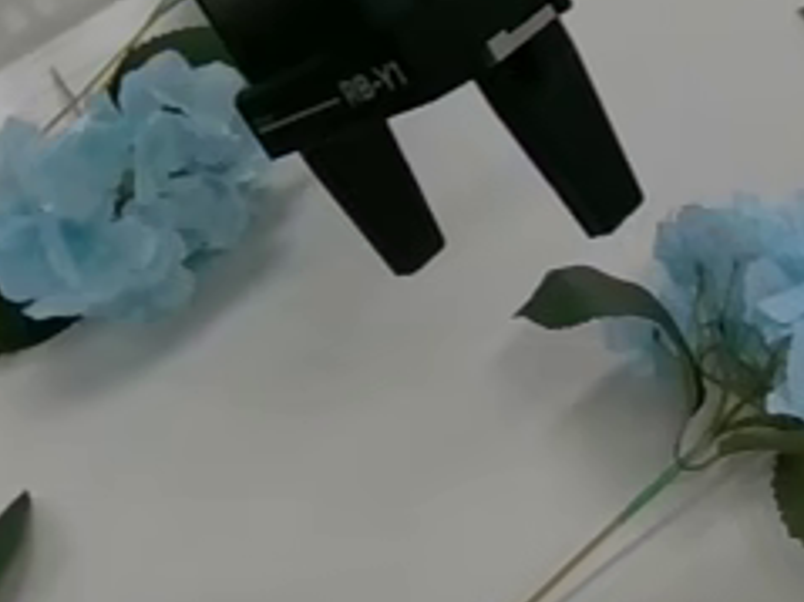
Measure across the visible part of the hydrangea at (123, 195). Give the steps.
Physical span ≈ 11.4 cm
Edges: (85, 111), (174, 307)
Span in the image = √((174 − 85)² + (307 − 111)²) = 215 px
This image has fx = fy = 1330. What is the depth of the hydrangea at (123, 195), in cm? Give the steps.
Distance = focal length × physical span / span in the image = 1330 × 11.4 / 215 = 70.5 cm
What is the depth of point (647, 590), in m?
0.538
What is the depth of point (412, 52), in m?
0.357
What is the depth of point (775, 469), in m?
0.556
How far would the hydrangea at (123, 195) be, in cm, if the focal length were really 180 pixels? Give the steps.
Distance = focal length × physical span / span in the image = 180 × 11.4 / 215 = 9.5 cm
